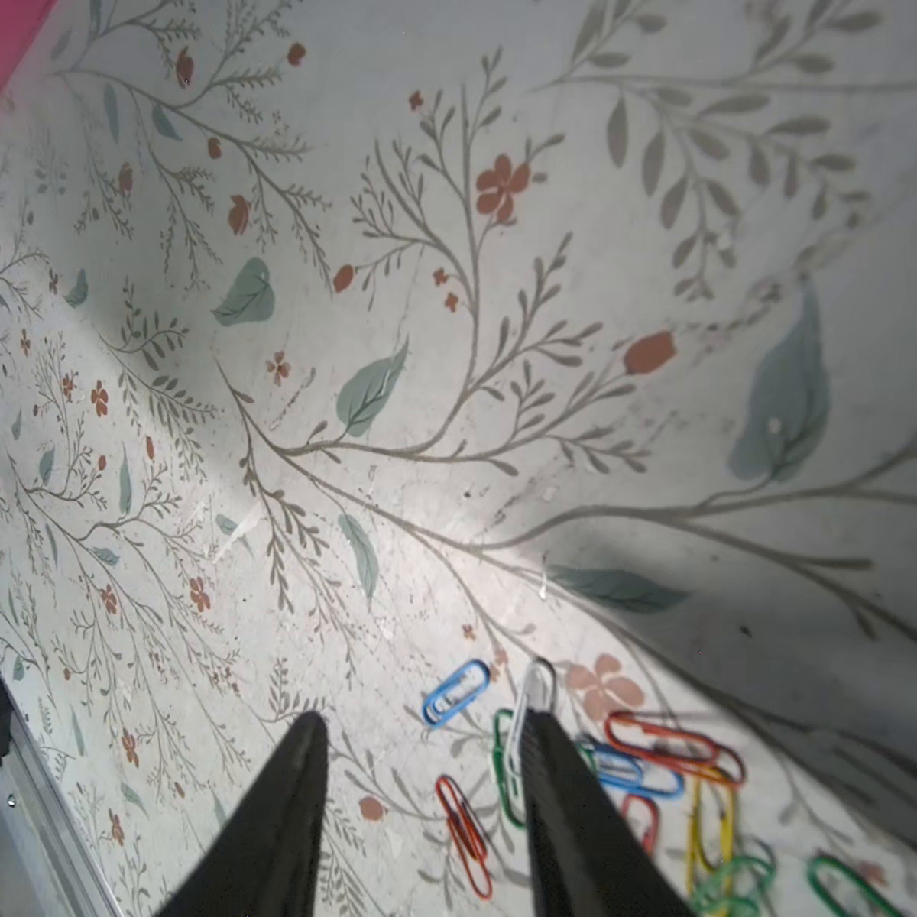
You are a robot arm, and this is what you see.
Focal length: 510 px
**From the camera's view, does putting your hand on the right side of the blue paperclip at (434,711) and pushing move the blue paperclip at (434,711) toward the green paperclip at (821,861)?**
No.

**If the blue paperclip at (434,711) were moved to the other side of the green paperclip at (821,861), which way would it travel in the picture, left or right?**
Right.

